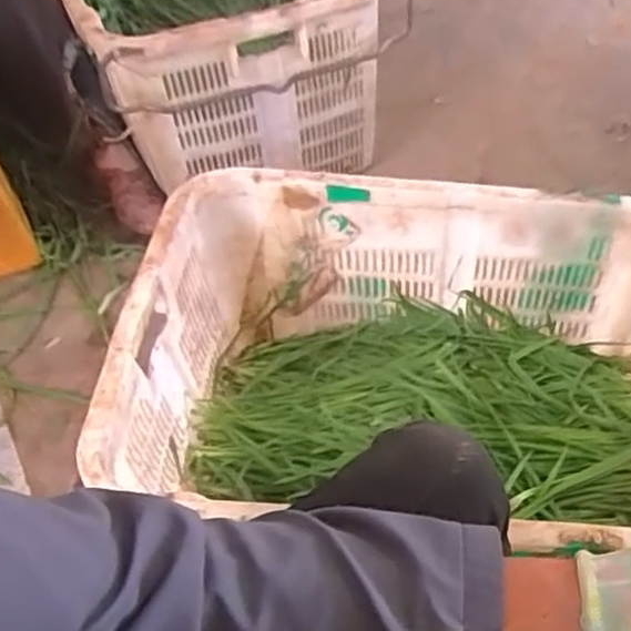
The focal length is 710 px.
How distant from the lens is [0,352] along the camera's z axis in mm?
1234

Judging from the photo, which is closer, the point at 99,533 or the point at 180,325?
the point at 99,533

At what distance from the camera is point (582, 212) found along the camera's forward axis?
871 mm

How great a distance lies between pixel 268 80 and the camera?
4.034 feet

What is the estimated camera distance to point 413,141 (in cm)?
163.3

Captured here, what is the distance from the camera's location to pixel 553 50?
1753 millimetres

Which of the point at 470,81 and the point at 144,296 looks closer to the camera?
the point at 144,296

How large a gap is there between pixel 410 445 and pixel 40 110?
3.631 feet

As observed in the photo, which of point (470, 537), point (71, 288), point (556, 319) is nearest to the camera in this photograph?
point (470, 537)

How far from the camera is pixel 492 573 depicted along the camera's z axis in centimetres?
38.0

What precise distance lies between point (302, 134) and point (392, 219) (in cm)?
47.9

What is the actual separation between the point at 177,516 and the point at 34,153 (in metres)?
1.187

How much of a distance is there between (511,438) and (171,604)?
57.6 centimetres

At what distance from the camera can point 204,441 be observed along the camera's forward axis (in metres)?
0.917

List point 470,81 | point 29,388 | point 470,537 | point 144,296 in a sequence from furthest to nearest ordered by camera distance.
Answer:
point 470,81
point 29,388
point 144,296
point 470,537

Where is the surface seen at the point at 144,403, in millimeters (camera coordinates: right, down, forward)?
(-174, 98, 796)

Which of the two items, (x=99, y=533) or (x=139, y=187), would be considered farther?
(x=139, y=187)

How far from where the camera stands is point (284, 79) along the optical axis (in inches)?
48.83

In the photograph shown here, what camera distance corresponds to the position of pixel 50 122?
1.376 m

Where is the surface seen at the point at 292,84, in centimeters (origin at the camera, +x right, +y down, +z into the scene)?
(-2.3, -35.2, 125.0)

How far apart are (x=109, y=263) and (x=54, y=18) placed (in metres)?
0.368

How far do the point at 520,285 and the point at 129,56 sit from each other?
0.618 meters

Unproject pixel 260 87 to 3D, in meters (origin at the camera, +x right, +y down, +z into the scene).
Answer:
(-0.071, -0.340, 1.233)
